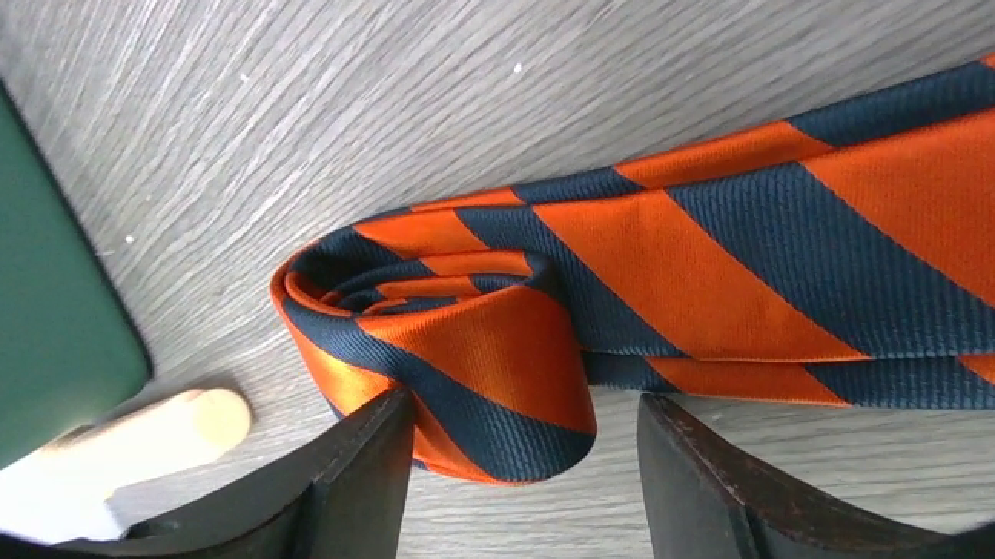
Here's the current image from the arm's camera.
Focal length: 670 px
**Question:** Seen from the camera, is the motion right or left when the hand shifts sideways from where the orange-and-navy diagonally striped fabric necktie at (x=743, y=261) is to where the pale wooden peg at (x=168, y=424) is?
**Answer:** Left.

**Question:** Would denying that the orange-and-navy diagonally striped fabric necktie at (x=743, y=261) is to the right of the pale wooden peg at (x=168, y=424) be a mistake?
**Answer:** Yes.

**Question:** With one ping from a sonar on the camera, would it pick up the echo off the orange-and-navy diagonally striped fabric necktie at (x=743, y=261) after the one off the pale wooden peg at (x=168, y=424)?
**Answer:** No.

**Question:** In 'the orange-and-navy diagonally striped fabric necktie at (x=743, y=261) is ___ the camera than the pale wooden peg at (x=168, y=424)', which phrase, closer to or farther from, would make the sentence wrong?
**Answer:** Farther from.

